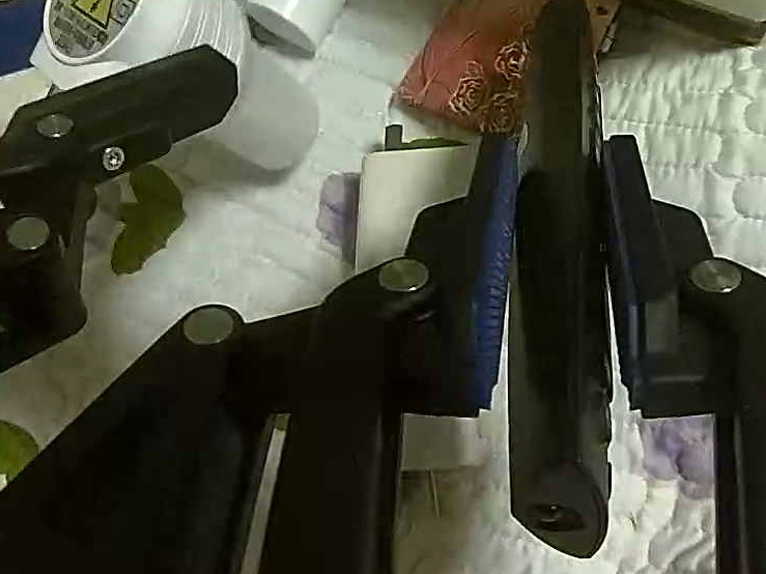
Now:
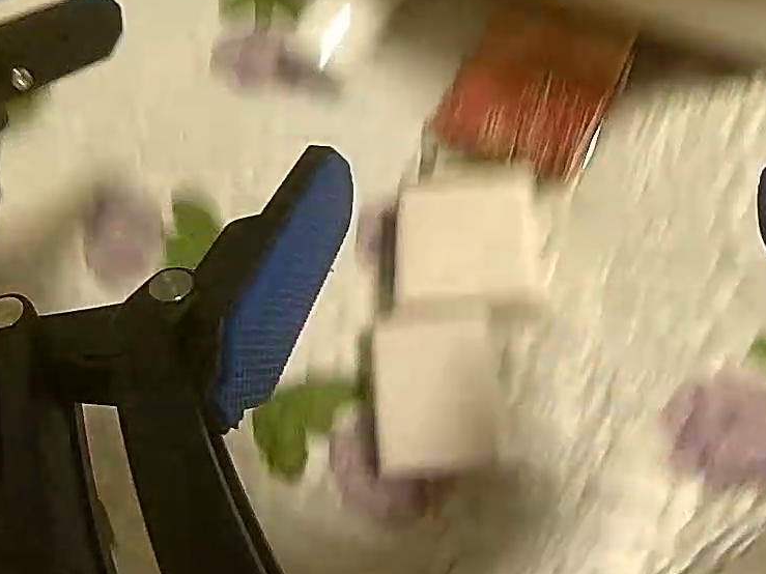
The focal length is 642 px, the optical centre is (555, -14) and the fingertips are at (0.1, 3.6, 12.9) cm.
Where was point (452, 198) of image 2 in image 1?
[417, 166]
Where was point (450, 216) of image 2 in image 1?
[415, 184]
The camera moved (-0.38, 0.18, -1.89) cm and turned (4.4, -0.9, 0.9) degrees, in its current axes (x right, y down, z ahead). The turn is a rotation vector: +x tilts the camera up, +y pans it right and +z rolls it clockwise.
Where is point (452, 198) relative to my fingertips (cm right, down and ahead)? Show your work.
In image 1: (417, 166)
Lens distortion: too large to triangulate
Estimated depth ≈ 20.8 cm
Right of the camera ≈ -3.5 cm
Down from the camera ≈ 7.2 cm
From the fingertips = (right, down, depth) − fingertips = (-3.5, 7.2, 20.8) − (0.1, 3.6, 12.9) = (-3.6, 3.6, 7.9) cm
Between the fingers? no
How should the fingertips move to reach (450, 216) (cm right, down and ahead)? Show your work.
In image 1: (415, 184)
Lens distortion: small
With the camera's turn undone = (415, 184) rotated by (-4.4, 0.9, -0.9) degrees = (425, 241)
Shift in x = 425 − 450 = -25 px
Pixels from centre = 425 − 555 = -130 px
Depth = (focal length × move right − pixels from centre × move ahead) / shift = (642 × (-0.38) − (-130) × (-1.89)) / (-25) = (-243.96 − 245.7) / (-25) = -489.66 / (-25) = 19.6 cm
Right of the camera ≈ -3.4 cm
Down from the camera ≈ 7.4 cm
From the fingertips = (right, down, depth) − fingertips = (-3.4, 7.4, 19.6) − (0.1, 3.6, 12.9) = (-3.5, 3.8, 6.7) cm
Between the fingers? no
